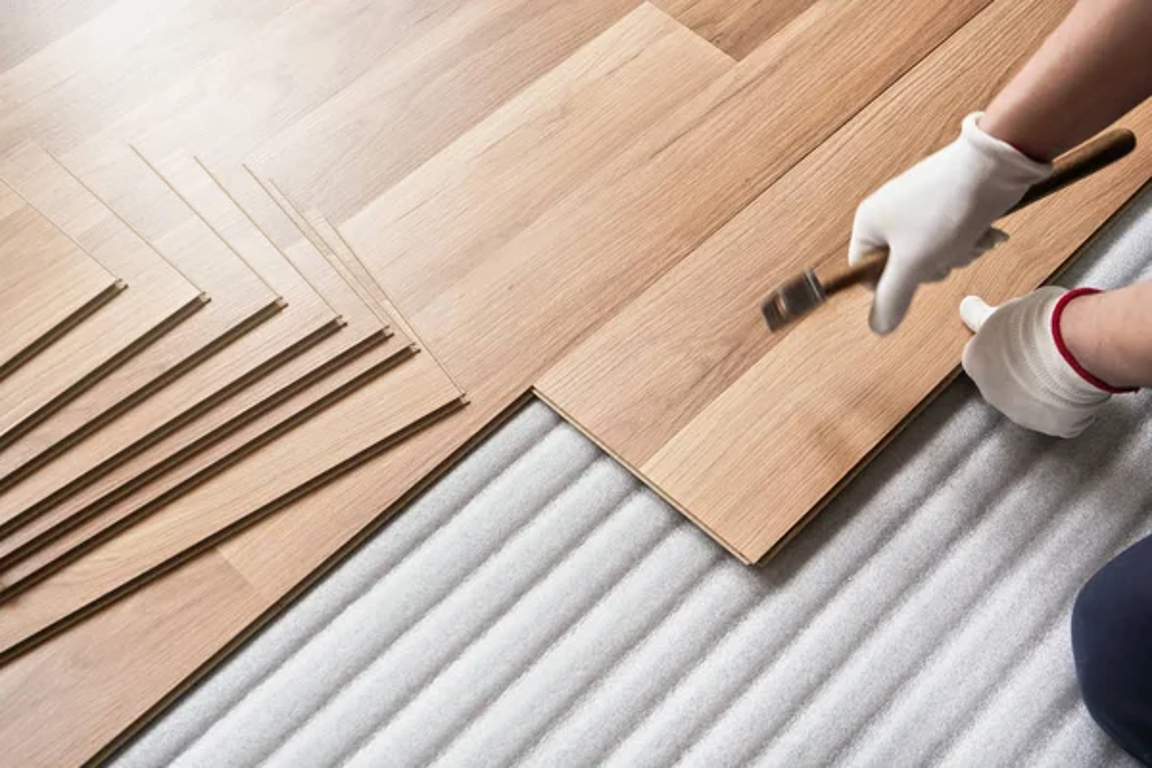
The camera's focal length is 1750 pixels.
What's the end-to-end length of the hammer located at (x=876, y=260)? Use centimeters. -> 27.3cm.
